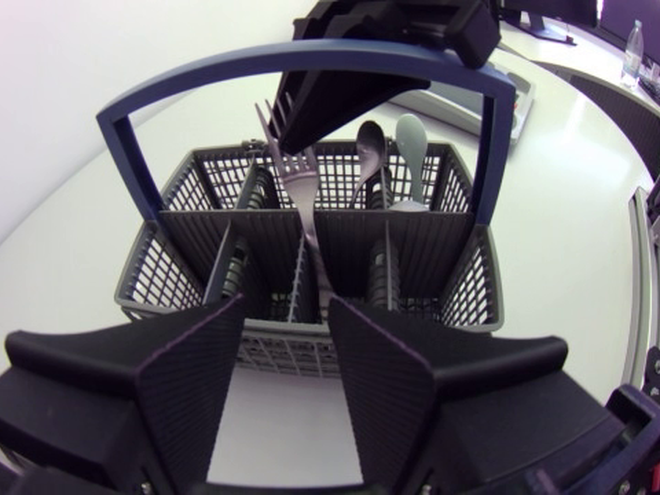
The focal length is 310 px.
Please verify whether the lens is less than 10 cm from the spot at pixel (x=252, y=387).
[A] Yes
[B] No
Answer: [B] No
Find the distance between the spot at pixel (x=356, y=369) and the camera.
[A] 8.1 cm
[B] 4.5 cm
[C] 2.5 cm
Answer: [A] 8.1 cm
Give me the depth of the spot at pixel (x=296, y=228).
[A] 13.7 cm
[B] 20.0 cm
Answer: [B] 20.0 cm
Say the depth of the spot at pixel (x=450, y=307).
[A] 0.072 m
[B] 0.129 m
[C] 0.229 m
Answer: [C] 0.229 m
